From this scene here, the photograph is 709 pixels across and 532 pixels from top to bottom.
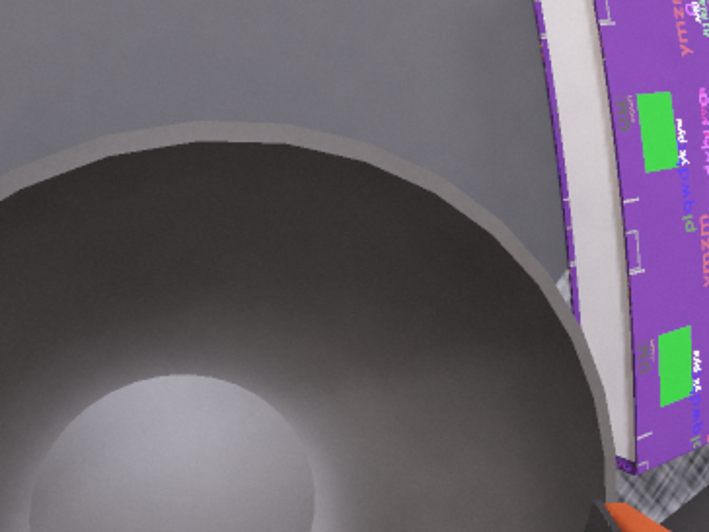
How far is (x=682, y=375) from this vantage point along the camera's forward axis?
0.660 ft

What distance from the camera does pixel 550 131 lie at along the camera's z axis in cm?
20.6

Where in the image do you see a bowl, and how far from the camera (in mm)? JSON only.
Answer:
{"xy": [213, 462], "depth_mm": 171}

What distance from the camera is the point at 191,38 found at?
167 mm

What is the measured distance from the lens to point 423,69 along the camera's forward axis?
190 millimetres

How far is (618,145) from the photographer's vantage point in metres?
0.186

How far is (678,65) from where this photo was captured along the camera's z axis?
19.3 centimetres
